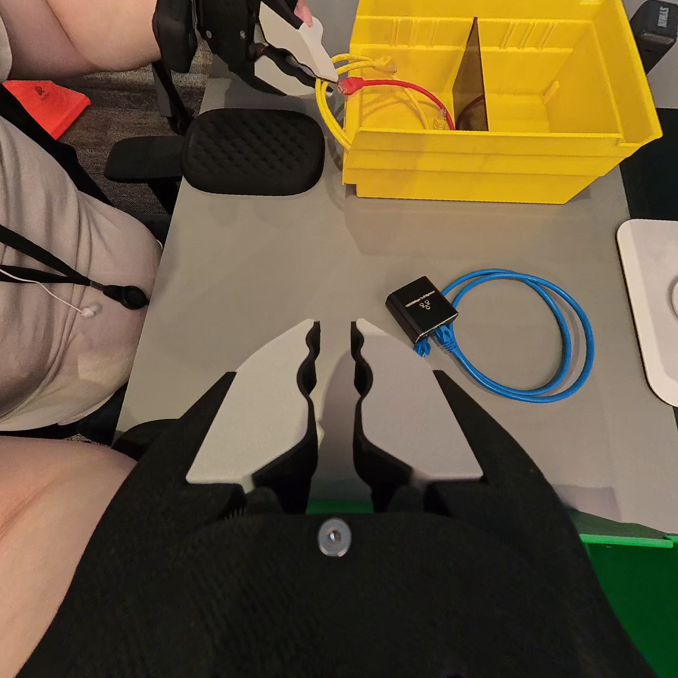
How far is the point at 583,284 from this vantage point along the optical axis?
1.098 feet

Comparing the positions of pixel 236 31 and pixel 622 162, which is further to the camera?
pixel 622 162

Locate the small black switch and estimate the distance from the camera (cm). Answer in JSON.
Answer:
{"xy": [422, 306], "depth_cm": 29.6}

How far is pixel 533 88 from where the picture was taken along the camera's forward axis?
400 mm

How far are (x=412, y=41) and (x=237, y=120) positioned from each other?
245 mm

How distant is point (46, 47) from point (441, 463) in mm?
610

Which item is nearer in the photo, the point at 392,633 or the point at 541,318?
the point at 392,633

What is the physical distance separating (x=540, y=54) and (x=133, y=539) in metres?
0.591

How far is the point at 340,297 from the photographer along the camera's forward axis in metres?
0.333

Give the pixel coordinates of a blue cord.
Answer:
(572, 330)

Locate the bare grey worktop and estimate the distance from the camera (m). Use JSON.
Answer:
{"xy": [256, 256], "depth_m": 0.347}

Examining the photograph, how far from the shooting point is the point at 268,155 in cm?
36.4

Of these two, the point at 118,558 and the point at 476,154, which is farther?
the point at 476,154

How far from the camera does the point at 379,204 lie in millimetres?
366

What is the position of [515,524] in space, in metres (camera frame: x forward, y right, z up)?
(0.055, 0.034, -0.036)

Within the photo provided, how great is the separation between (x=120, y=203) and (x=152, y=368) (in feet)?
4.353

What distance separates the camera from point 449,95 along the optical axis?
0.406 meters

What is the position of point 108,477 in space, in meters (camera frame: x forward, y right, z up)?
(0.240, -0.194, -0.117)

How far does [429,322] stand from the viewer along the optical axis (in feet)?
0.946

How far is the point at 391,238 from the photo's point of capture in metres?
0.352

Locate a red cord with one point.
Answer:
(396, 83)
